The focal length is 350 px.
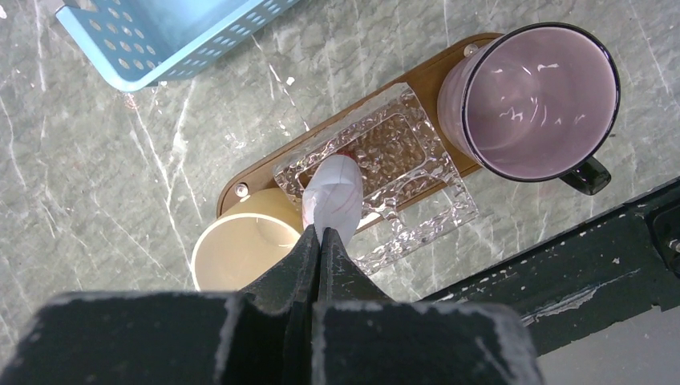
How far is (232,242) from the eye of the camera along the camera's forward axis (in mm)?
258

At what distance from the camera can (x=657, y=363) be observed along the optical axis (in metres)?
0.373

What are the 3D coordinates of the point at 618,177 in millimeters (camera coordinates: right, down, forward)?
(262, -16, 321)

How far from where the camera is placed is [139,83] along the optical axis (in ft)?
0.756

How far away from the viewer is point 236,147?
32.6 cm

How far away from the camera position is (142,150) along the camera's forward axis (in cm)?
32.9

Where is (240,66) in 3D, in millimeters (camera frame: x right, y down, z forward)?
(-87, -114, 305)

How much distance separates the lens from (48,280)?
375mm

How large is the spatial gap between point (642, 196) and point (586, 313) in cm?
12.9

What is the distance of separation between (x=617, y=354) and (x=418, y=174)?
0.348 meters

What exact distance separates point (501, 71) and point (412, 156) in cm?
11.6

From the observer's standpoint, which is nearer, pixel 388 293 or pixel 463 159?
pixel 463 159

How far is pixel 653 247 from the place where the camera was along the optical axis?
337 mm

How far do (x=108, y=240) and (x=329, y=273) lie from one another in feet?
1.174

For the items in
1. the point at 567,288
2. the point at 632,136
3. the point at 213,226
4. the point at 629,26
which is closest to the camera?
the point at 213,226

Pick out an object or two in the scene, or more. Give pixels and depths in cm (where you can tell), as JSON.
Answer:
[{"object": "light-blue perforated plastic basket", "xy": [172, 44]}, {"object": "white red-tipped tube", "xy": [333, 192], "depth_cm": 17.1}, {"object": "small clear textured square holder", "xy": [401, 160]}, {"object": "tray", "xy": [252, 176], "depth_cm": 30.6}]

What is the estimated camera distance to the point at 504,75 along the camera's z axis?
264mm

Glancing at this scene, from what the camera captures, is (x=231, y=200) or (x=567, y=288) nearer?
(x=231, y=200)
